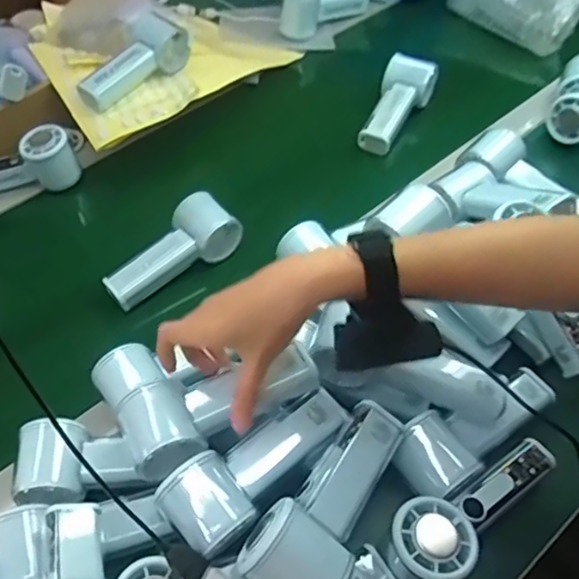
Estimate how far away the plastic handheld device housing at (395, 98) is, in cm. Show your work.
Edge pixels: (418, 58), (377, 156)
Physical size ≈ 13.3 cm
Apparent size = sqrt((418 - 377)^2 + (156 - 58)^2) = 106 px
Focal length ≈ 580 px
Depth = focal length * physical size / apparent size = 580 * 13.3 / 106 = 72.8 cm
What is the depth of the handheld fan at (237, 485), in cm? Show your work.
Edge pixels: (323, 390), (180, 535)
Physical size ≈ 15.3 cm
Apparent size = sqrt((323 - 180)^2 + (535 - 390)^2) = 204 px
Depth = focal length * physical size / apparent size = 580 * 15.3 / 204 = 43.5 cm
